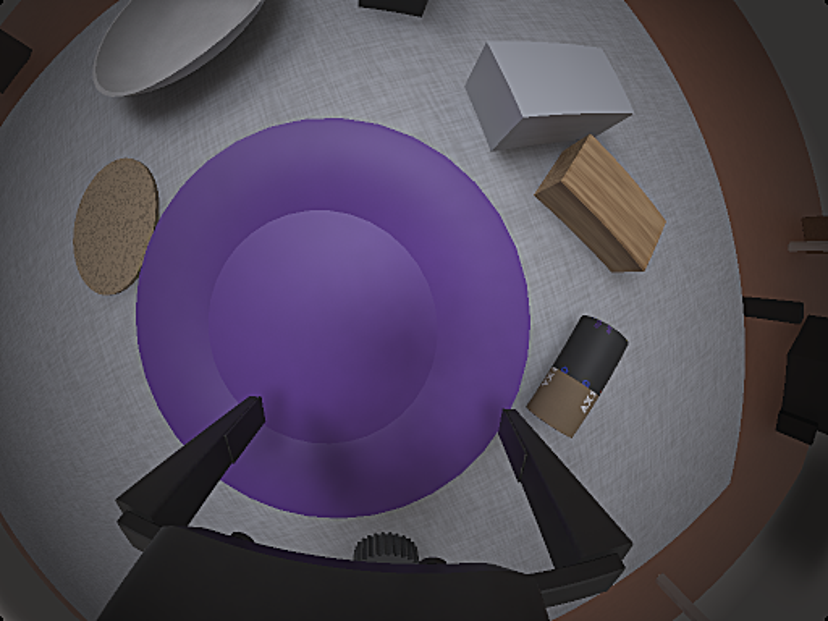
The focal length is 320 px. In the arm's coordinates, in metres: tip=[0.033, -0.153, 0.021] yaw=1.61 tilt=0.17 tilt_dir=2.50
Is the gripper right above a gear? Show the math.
Gear: at (387, 549)
Going straight down, the gripper lands at: (377, 390)
Offset right in the picture: about 0.004 m
Offset up in the picture: about -0.107 m
Picture right, in the arm's axes = (cos(yaw), sin(yaw)) = (cos(1.61), sin(1.61)) = (-0.039, 0.999)
Picture up, in the arm's axes = (-sin(yaw), cos(yaw)) = (-0.999, -0.039)
Move = offset right * picture right + offset up * picture up = 0.004 * (-0.039, 0.999) + (-0.107) * (-0.999, -0.039) = (0.107, 0.008) m
Goal = tip + move = (0.033, -0.153) + (0.107, 0.008) = (0.140, -0.145) m
Length of the move = sqrt(0.107^2 + 0.008^2) = 0.107 m
Lined up (within 0.02 m)? 0.107 >= 0.02, so no
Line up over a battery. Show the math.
Battery: at (578, 375)
Going straight down, the gripper lands at: (377, 390)
Offset right in the picture: about 0.100 m
Offset up in the picture: about 0.013 m
Picture right, in the arm's axes = (cos(yaw), sin(yaw)) = (cos(1.61), sin(1.61)) = (-0.039, 0.999)
Picture up, in the arm's axes = (-sin(yaw), cos(yaw)) = (-0.999, -0.039)
Move = offset right * picture right + offset up * picture up = 0.100 * (-0.039, 0.999) + 0.013 * (-0.999, -0.039) = (-0.017, 0.099) m
Goal = tip + move = (0.033, -0.153) + (-0.017, 0.099) = (0.016, -0.054) m
Length of the move = sqrt((-0.017)^2 + 0.099^2) = 0.100 m
Lined up already (within 0.02 m)? 0.100 >= 0.02, so no
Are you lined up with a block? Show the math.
Block: at (602, 206)
Going straight down, the gripper lands at: (377, 390)
Offset right in the picture: about 0.108 m
Offset up in the picture: about 0.100 m
Picture right, in the arm's axes = (cos(yaw), sin(yaw)) = (cos(1.61), sin(1.61)) = (-0.039, 0.999)
Picture up, in the arm's axes = (-sin(yaw), cos(yaw)) = (-0.999, -0.039)
Move = offset right * picture right + offset up * picture up = 0.108 * (-0.039, 0.999) + 0.100 * (-0.999, -0.039) = (-0.104, 0.104) m
Goal = tip + move = (0.033, -0.153) + (-0.104, 0.104) = (-0.071, -0.049) m
Length of the move = sqrt((-0.104)^2 + 0.104^2) = 0.147 m
Lined up (within 0.02 m)? 0.147 >= 0.02, so no
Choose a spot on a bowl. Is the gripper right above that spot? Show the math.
Bowl: at (172, 49)
Going straight down, the gripper lands at: (377, 390)
Offset right in the picture: about -0.158 m
Offset up in the picture: about 0.221 m
Picture right, in the arm's axes = (cos(yaw), sin(yaw)) = (cos(1.61), sin(1.61)) = (-0.039, 0.999)
Picture up, in the arm's axes = (-sin(yaw), cos(yaw)) = (-0.999, -0.039)
Move = offset right * picture right + offset up * picture up = -0.158 * (-0.039, 0.999) + 0.221 * (-0.999, -0.039) = (-0.215, -0.166) m
Goal = tip + move = (0.033, -0.153) + (-0.215, -0.166) = (-0.182, -0.319) m
Length of the move = sqrt((-0.215)^2 + (-0.166)^2) = 0.272 m
Lined up (within 0.02 m)? 0.272 >= 0.02, so no
